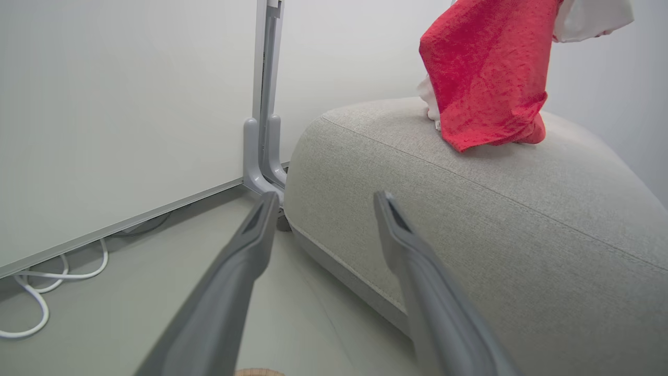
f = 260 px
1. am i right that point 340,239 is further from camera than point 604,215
Yes
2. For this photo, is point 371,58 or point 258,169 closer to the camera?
Point 258,169
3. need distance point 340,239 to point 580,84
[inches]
48.4 inches
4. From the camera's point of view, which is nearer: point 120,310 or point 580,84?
Point 120,310
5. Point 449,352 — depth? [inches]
2.0 inches
